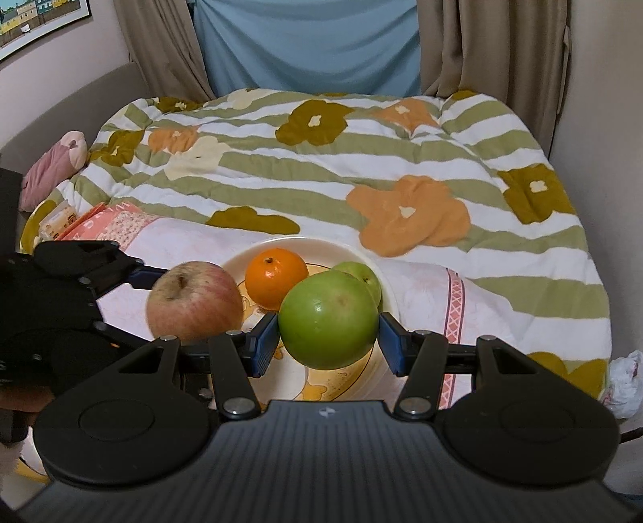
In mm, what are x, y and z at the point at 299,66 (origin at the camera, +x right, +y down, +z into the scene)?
(-131, -901, 1300)

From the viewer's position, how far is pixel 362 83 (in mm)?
1288

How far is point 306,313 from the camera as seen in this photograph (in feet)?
0.408

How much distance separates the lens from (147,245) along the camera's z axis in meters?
0.391

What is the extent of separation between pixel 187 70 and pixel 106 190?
826 millimetres

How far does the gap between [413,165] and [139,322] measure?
67.8 centimetres

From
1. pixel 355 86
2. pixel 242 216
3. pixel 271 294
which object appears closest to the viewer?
pixel 271 294

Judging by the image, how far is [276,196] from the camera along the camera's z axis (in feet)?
2.372

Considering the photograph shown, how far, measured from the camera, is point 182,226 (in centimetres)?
41.8

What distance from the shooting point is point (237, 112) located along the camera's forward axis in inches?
44.37

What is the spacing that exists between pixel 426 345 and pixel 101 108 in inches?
65.67

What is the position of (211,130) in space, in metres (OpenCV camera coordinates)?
(-0.426, -0.439, 1.012)

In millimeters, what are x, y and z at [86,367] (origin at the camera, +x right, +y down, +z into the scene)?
(-109, 55, 96)

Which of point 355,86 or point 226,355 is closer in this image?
point 226,355

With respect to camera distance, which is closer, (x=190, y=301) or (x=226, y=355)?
(x=226, y=355)

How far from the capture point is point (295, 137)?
88.5cm

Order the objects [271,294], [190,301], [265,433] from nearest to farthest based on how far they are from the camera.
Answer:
1. [265,433]
2. [190,301]
3. [271,294]

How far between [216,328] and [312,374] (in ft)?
0.370

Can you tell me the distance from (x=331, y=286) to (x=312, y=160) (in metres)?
0.720

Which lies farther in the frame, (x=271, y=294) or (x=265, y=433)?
(x=271, y=294)

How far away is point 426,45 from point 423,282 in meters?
1.070

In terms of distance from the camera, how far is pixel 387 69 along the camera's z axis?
3.979 feet

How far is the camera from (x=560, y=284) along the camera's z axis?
0.415 meters
